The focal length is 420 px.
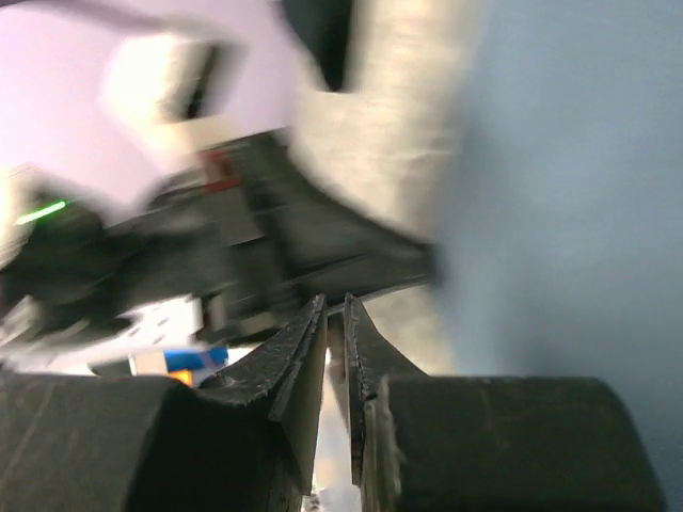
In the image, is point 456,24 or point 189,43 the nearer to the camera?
point 189,43

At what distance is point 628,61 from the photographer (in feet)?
0.42

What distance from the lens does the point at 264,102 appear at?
2.067 feet

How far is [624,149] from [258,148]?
0.16 m

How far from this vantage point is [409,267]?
223mm

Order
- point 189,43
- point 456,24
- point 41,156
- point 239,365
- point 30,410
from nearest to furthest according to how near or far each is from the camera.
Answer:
1. point 30,410
2. point 239,365
3. point 189,43
4. point 456,24
5. point 41,156

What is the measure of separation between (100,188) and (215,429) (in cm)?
72.4

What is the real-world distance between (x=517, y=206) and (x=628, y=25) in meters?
0.08

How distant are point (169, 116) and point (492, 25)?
0.508 feet

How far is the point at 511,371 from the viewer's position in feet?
0.65

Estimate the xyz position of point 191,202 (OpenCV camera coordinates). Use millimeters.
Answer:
(-81, -27, 213)

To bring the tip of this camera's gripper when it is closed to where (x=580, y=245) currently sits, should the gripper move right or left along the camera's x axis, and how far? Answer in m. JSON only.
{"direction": "right", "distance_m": 0.090}

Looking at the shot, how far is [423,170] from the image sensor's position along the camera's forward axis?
10.27 inches

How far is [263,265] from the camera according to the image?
0.718 feet

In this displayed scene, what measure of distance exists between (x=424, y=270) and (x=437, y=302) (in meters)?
0.05

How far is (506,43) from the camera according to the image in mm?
178

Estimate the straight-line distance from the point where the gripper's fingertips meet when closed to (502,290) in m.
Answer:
0.09

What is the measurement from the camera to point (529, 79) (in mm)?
168

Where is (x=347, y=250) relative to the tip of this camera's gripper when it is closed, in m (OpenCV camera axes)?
(0.004, -0.021, 0.074)

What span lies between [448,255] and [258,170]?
0.383 feet

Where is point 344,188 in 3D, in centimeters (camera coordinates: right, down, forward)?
(-0.6, -6.6, 41.9)

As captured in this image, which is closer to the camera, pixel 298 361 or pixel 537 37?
pixel 298 361

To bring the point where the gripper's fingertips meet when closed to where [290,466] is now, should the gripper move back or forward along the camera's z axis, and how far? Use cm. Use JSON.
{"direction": "back", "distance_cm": 5.4}

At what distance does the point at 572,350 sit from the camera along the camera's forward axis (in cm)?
16.2

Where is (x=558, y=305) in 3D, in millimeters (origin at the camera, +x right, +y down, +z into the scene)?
(83, 21, 167)

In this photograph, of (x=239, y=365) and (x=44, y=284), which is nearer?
(x=239, y=365)

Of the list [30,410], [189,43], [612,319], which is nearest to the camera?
[30,410]
